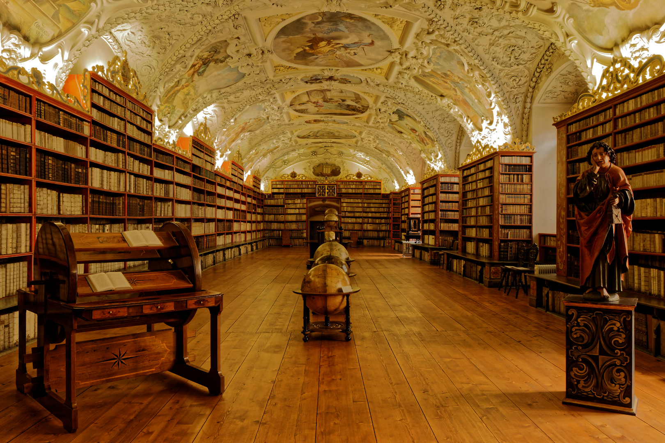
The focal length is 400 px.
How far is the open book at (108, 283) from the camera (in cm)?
315.8
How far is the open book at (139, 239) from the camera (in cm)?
349.8
